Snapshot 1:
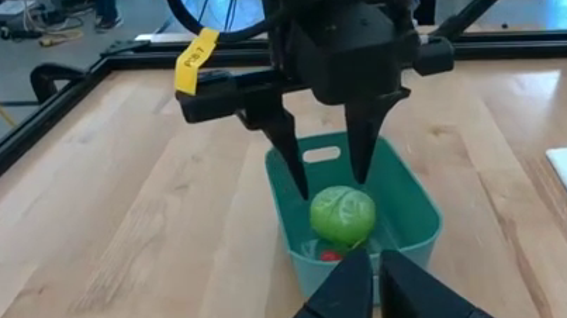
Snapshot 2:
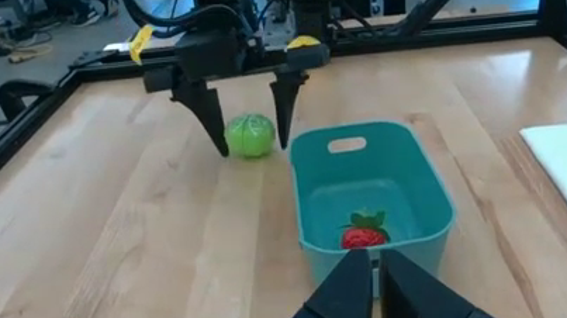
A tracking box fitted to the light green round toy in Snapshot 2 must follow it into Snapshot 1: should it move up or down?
Down
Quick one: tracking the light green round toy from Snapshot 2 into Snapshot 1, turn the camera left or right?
Right
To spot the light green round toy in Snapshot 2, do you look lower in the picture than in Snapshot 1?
No
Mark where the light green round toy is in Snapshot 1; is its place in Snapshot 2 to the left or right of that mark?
Left
